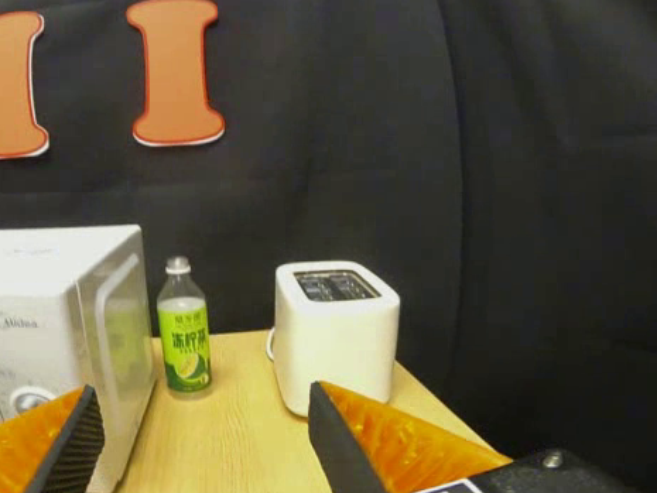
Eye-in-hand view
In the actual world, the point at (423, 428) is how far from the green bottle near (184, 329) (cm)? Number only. 45.2
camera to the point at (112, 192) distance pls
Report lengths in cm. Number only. 69.4
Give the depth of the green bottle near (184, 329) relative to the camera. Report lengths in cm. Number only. 52.4
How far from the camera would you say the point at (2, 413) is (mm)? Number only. 268
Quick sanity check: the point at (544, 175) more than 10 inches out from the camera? yep
